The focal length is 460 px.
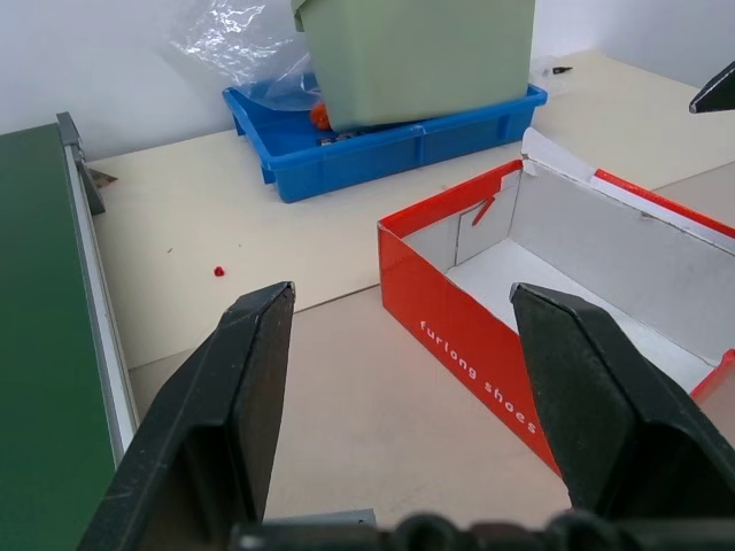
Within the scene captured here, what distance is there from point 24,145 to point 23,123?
0.08m

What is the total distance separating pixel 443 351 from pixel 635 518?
246 mm

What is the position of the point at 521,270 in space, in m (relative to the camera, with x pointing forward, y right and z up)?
(0.387, 0.133, 0.007)

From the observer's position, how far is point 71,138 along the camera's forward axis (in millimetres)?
484

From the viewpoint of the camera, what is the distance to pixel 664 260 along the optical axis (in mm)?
308

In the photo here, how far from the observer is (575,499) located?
0.07 meters

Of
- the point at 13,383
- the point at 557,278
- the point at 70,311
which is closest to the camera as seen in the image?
the point at 13,383

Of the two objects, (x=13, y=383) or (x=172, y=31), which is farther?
(x=172, y=31)

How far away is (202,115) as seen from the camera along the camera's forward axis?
59.9 centimetres

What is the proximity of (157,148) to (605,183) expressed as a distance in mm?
529

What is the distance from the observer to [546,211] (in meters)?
0.37

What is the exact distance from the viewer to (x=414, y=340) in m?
0.34

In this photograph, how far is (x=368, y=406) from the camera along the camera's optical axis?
29.8 centimetres

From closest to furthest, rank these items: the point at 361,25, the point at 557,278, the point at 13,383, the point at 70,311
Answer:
the point at 13,383 < the point at 70,311 < the point at 557,278 < the point at 361,25

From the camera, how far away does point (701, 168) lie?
1.641 feet

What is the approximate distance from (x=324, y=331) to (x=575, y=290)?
8.10 inches

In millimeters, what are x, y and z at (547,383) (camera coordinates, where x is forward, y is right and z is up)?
(85, 34, -20)

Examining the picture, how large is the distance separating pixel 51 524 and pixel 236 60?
520 mm

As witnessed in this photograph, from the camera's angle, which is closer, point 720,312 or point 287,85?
point 720,312

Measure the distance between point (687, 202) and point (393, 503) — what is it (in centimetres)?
42.6

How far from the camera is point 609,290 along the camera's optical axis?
1.155 feet

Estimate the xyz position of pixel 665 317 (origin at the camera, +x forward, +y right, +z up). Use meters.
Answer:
(0.322, 0.216, -0.028)

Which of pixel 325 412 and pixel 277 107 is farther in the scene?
pixel 277 107
